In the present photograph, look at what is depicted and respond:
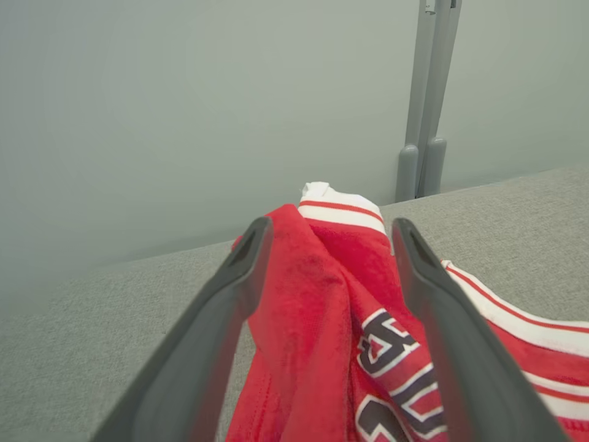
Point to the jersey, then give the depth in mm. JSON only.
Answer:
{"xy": [310, 306], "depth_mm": 160}

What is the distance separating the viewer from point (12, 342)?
24.2 cm

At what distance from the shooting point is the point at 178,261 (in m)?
0.287

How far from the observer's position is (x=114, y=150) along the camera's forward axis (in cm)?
49.7

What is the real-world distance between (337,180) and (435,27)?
30.8 centimetres

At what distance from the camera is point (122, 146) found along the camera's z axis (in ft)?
1.623

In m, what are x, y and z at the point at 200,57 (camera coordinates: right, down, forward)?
(-0.131, -0.229, 0.420)

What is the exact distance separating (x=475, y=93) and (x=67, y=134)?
27.19 inches

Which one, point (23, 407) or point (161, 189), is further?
point (161, 189)

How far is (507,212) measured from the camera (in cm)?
26.5

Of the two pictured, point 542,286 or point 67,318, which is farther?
point 67,318

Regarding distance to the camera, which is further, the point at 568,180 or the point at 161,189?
the point at 161,189

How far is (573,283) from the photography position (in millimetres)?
197

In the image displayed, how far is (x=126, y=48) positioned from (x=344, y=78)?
30.9 centimetres

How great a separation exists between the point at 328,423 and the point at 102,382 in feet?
0.531

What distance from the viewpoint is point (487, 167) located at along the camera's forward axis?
65.3 centimetres

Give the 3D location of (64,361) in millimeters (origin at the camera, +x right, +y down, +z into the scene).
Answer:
(-161, 99, 220)

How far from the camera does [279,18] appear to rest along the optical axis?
39.8 centimetres
